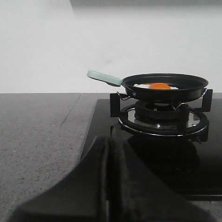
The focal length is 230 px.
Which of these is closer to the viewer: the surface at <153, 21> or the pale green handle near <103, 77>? pale green handle near <103, 77>
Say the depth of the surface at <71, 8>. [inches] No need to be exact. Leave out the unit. 26
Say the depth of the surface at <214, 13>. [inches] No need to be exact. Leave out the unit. 26
